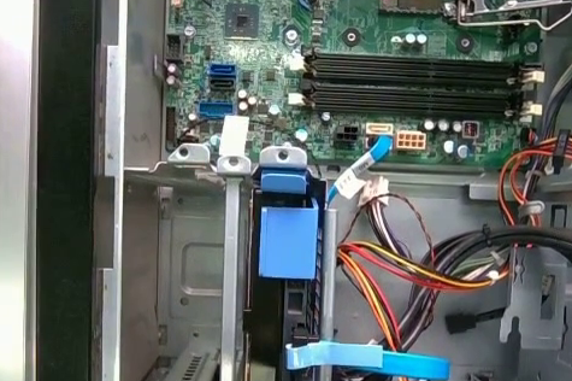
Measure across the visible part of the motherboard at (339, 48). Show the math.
True span: about 24.3 cm
Edge pixels: (166, 42), (539, 56)
Span in pixels = sqrt((539 - 166)^2 + (56 - 42)^2) = 373 px
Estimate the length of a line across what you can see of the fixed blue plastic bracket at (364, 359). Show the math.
True span: about 6.0 cm
Edge pixels: (286, 353), (450, 366)
Span in pixels = sqrt((450 - 286)^2 + (366 - 353)^2) = 165 px
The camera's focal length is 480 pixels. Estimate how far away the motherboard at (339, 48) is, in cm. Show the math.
Distance = focal length * true span / span in pixels = 480 * 24.3 / 373 = 31.3 cm
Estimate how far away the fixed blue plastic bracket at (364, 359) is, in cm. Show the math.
Distance = focal length * true span / span in pixels = 480 * 6.0 / 165 = 17.5 cm
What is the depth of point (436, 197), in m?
0.324
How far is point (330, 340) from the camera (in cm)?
18.4
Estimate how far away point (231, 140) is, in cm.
24.8
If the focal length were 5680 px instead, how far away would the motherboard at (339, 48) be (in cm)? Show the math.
Distance = focal length * true span / span in pixels = 5680 * 24.3 / 373 = 370.0 cm
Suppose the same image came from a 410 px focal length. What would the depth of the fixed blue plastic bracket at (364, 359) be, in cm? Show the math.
Distance = focal length * true span / span in pixels = 410 * 6.0 / 165 = 14.9 cm
